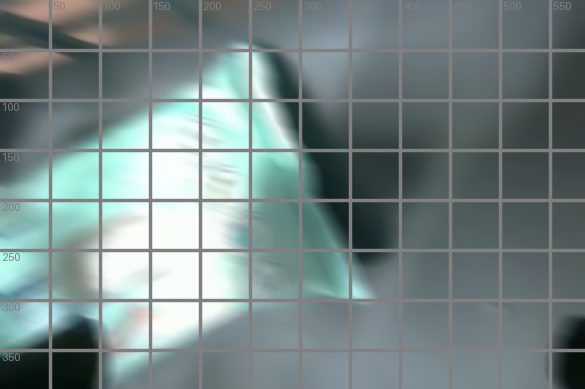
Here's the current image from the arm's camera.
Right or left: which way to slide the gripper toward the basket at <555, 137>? To grasp the basket at <555, 137>, the jaws have to slide right.
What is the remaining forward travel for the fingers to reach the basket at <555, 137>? The fingertips would draw level with the basket at <555, 137> after a forward move of 70mm.
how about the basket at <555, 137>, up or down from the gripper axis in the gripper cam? In this camera frame, the fingers aim at the basket at <555, 137> once they move up.
